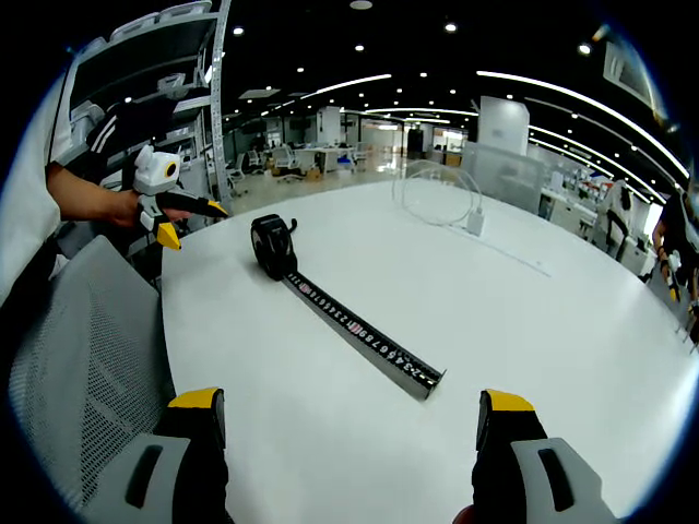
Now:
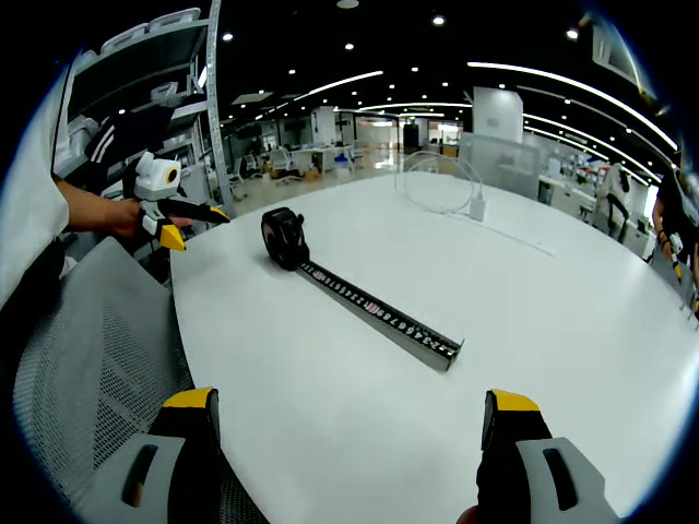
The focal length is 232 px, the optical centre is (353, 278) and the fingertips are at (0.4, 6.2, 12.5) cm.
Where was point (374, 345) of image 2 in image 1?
[354, 367]
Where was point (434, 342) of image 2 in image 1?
[415, 369]
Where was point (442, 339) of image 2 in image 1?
[424, 366]
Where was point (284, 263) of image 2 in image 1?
[271, 273]
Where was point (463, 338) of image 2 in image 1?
[445, 368]
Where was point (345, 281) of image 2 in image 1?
[330, 296]
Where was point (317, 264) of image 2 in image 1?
[303, 276]
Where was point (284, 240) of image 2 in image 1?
[272, 249]
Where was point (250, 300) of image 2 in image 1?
[235, 309]
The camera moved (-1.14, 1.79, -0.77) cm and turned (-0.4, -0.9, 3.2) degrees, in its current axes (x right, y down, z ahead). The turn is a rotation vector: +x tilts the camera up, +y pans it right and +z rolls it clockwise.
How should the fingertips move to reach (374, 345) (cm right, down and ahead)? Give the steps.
Match in image 1: (354, 367)
Lens distortion: too large to triangulate
Depth: about 21.4 cm
Right of the camera: about 2.0 cm
Down from the camera: about 6.5 cm
From the fingertips = (right, down, depth) - fingertips = (2.0, 6.5, 21.4) - (0.4, 6.2, 12.5) = (1.6, 0.3, 8.9) cm
Between the fingers? no
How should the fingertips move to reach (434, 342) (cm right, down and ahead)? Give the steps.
Match in image 1: (415, 369)
Lens distortion: too large to triangulate
Depth: about 19.6 cm
Right of the camera: about 7.3 cm
Down from the camera: about 5.8 cm
From the fingertips = (right, down, depth) - fingertips = (7.3, 5.8, 19.6) - (0.4, 6.2, 12.5) = (6.9, -0.4, 7.1) cm
Between the fingers? no
